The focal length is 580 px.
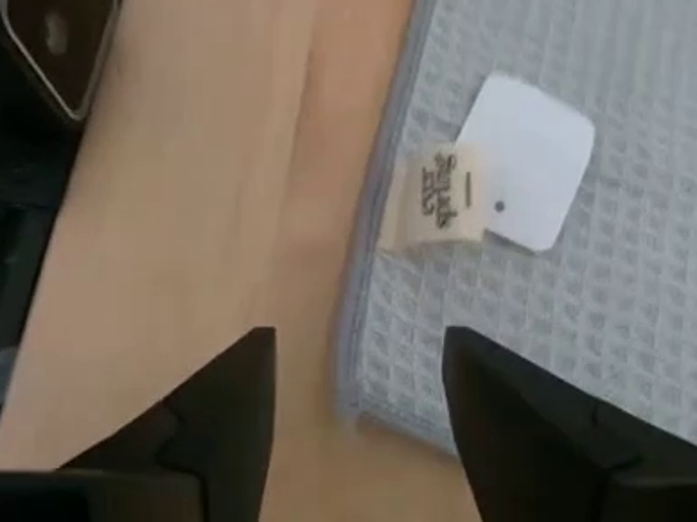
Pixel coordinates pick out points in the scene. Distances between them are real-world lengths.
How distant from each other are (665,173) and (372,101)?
0.289 feet

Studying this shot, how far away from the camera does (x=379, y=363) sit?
147 mm

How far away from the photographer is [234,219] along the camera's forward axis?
151mm

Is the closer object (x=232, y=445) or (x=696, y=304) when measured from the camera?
(x=232, y=445)

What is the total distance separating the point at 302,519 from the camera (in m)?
0.135

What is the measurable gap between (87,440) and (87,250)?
46 millimetres

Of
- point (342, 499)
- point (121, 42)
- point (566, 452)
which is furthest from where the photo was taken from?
point (121, 42)

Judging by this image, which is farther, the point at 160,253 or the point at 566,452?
the point at 160,253

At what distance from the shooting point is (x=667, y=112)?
18.0cm

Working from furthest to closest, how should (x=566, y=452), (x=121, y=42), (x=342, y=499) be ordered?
(x=121, y=42)
(x=342, y=499)
(x=566, y=452)

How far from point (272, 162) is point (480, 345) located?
83mm

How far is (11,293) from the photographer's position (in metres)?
0.138

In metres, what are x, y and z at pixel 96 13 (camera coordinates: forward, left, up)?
(0.139, 0.063, 0.061)

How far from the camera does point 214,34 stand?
0.540 ft

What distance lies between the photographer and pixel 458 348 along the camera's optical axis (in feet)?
0.329

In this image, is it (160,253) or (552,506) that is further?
(160,253)

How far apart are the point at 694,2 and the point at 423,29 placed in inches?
3.65

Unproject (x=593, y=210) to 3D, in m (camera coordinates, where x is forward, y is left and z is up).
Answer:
(0.167, -0.069, 0.014)

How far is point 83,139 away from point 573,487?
0.140m

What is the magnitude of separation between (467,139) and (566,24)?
0.177ft

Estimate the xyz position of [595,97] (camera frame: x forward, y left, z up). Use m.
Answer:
(0.177, -0.074, 0.049)

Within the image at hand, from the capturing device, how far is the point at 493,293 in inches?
6.16

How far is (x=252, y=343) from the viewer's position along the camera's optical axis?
0.095 m
